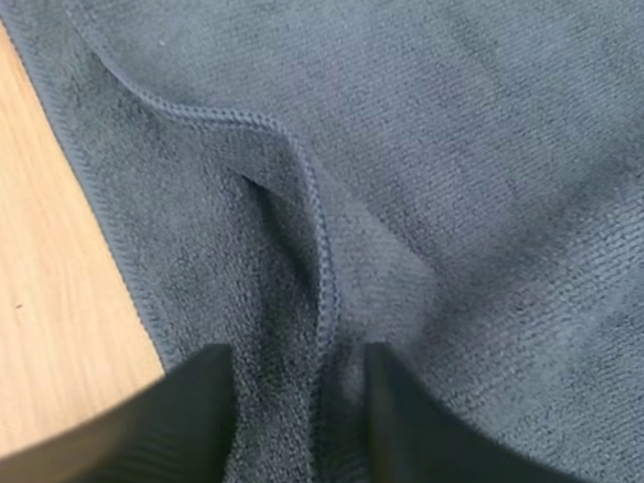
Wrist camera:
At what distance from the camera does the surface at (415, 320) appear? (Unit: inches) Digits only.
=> 6.0
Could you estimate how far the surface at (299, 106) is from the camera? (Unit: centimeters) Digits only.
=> 17.0
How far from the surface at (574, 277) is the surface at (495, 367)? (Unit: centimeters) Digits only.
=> 4.2
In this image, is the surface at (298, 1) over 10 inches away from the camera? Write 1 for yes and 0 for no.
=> 0
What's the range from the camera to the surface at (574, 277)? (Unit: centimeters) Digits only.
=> 15.7
